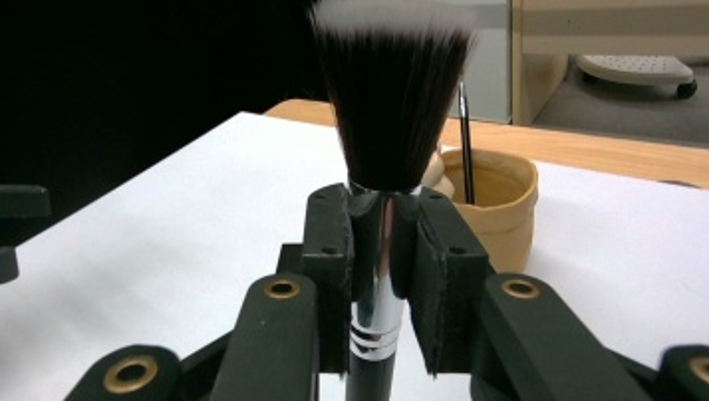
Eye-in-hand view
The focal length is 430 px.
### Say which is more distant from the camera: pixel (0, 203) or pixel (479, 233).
Pixel (0, 203)

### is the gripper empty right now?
no, it's holding a brush.

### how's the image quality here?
a bit soft and grainy, but clear enough

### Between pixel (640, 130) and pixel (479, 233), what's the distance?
Approx. 61.6 inches

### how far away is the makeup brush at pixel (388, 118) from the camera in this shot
Approx. 2.8 inches

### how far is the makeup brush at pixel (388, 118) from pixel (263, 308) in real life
Approx. 1.4 inches

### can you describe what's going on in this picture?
a dark gripper is holding a brush with dark bristles and a pale tip upright over a white surface. behind it there's a tan cup with a thin dark stick or brush handle standing in it. the background has a wooden edge, a black area on the left and some furniture on a grey floor.

